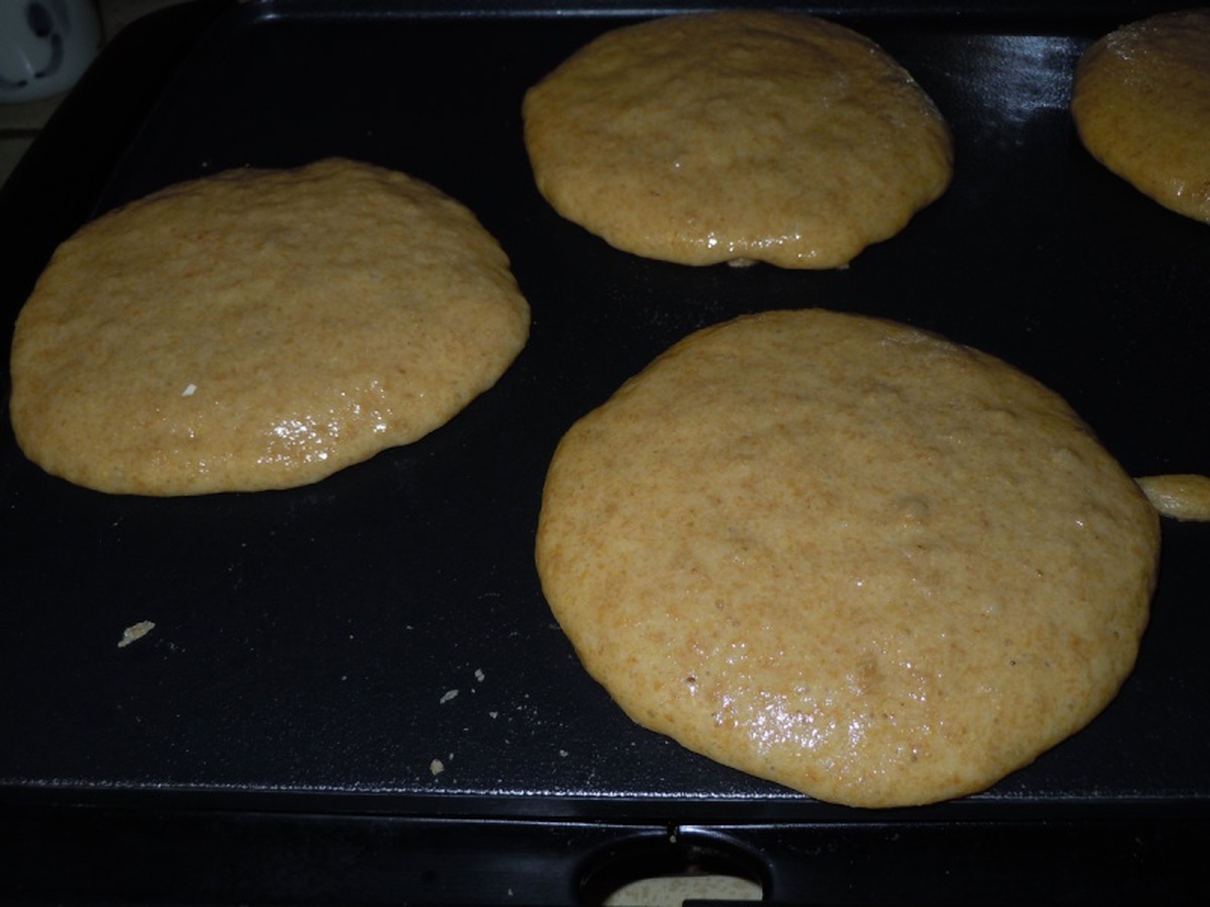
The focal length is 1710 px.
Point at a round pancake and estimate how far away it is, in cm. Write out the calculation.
Pixel: (846, 560)
Opposite edges: (546, 501), (1145, 614)
Apparent size = √((1145 - 546)² + (614 - 501)²) = 610 px
True size ≈ 13.5 cm
Distance = focal length × true size / apparent size = 1710 × 13.5 / 610 = 37.8 cm
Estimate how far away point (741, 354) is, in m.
0.419
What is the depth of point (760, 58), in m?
0.499
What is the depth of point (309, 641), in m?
0.383
